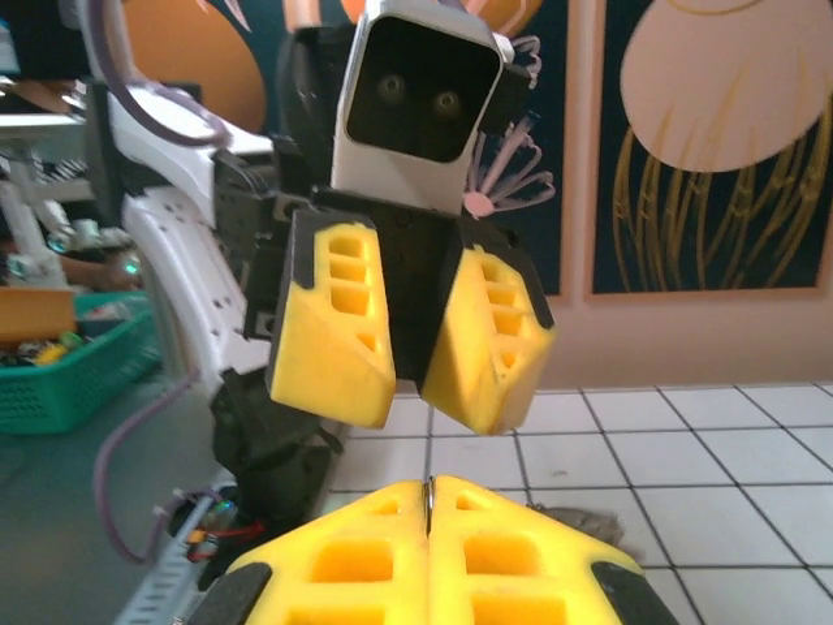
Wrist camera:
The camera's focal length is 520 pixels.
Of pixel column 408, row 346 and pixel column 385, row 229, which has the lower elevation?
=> pixel column 408, row 346
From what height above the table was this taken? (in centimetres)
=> 32.9
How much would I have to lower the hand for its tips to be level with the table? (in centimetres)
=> 26.6
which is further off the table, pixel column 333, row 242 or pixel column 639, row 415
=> pixel column 333, row 242
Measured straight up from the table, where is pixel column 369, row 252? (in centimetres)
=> 29.9
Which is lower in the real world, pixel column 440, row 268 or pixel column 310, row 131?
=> pixel column 440, row 268
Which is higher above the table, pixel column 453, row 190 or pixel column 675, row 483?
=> pixel column 453, row 190
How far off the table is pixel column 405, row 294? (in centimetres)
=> 27.5
